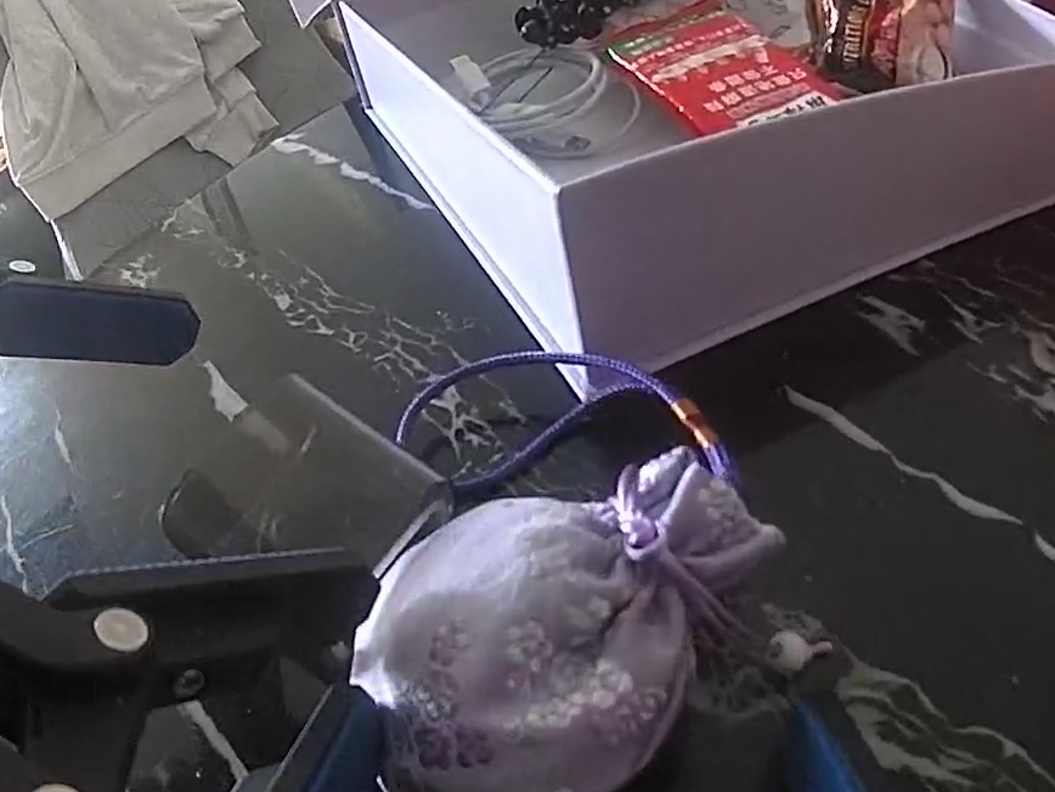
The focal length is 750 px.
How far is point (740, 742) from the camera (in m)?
0.14
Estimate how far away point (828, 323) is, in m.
0.20
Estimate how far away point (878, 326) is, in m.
0.19
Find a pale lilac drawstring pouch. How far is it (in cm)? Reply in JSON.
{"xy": [526, 644], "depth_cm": 11.3}
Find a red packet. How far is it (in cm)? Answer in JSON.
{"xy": [703, 56], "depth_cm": 23.5}
